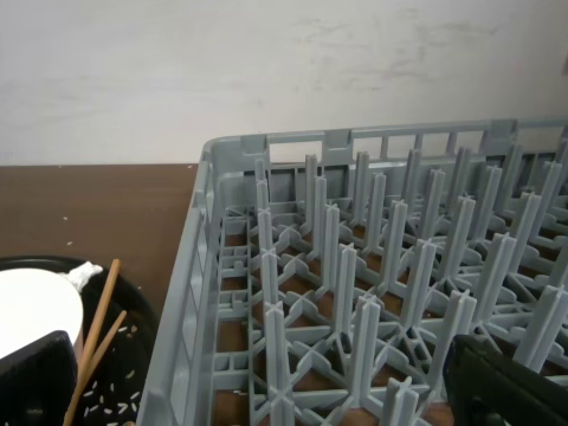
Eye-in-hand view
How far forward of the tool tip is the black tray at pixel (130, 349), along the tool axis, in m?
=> 0.162
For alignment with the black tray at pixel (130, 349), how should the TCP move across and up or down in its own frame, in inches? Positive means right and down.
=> [-4.0, 6.2]
